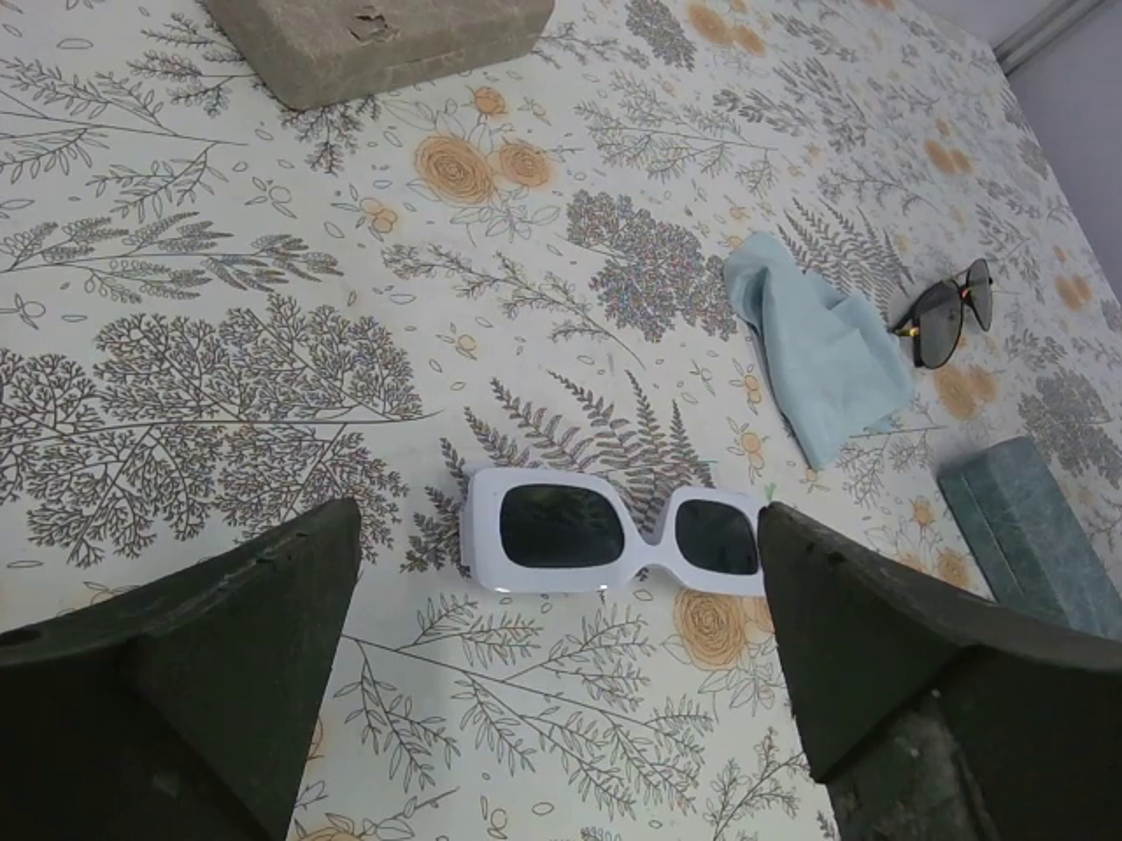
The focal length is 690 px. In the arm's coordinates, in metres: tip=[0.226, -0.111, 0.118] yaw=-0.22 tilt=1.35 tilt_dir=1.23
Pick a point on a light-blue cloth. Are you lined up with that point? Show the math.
Light-blue cloth: at (838, 375)
Where the gripper would land, going straight down: (406, 604)
Error right in the picture ~ 0.235 m
Error up in the picture ~ 0.152 m
Picture right, in the arm's axes = (cos(yaw), sin(yaw)) = (cos(-0.22), sin(-0.22)) = (0.976, -0.218)
Picture up, in the arm's axes = (-sin(yaw), cos(yaw)) = (0.218, 0.976)
Move = error right * picture right + error up * picture up = 0.235 * (0.976, -0.218) + 0.152 * (0.218, 0.976) = (0.262, 0.097) m
Goal = tip + move = (0.226, -0.111) + (0.262, 0.097) = (0.488, -0.014) m
Length of the move = sqrt(0.262**2 + 0.097**2) = 0.279 m
Lined up (within 0.02 m)? 0.279 >= 0.02, so no
